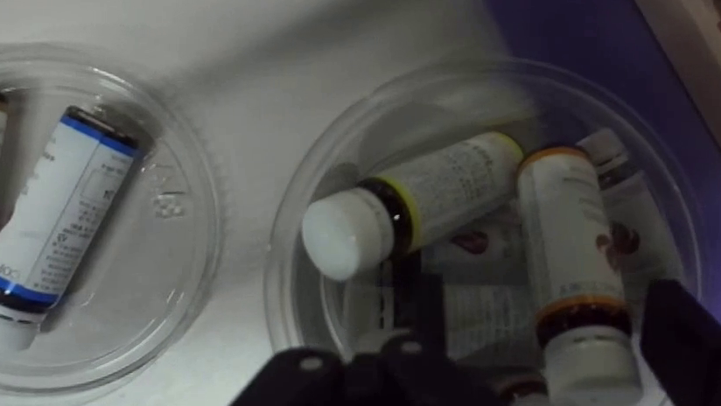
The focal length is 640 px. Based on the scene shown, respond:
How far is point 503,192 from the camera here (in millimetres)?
194

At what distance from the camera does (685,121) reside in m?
0.238

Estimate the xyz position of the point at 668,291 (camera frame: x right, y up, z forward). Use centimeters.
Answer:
(7.4, -2.1, 14.6)

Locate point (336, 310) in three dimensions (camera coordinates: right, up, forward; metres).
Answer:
(-0.006, -0.030, 0.178)

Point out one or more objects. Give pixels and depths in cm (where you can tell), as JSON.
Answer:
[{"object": "orange band", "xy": [568, 221]}, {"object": "yellow-banded bottle", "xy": [446, 187], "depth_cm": 17.8}]

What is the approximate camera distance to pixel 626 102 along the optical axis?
23.8 centimetres

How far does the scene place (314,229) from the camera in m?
0.165

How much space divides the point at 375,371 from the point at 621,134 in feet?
0.526

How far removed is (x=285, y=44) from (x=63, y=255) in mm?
104

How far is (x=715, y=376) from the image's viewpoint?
120 mm

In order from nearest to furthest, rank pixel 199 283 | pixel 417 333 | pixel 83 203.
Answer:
pixel 417 333
pixel 83 203
pixel 199 283

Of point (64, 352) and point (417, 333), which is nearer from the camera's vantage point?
point (417, 333)

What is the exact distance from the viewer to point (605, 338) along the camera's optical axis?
0.469ft

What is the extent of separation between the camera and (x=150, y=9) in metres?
0.242

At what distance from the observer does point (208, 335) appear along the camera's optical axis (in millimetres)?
233

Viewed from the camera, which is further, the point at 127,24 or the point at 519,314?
the point at 127,24

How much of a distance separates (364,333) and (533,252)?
0.167 ft

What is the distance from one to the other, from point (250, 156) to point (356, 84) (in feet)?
0.152
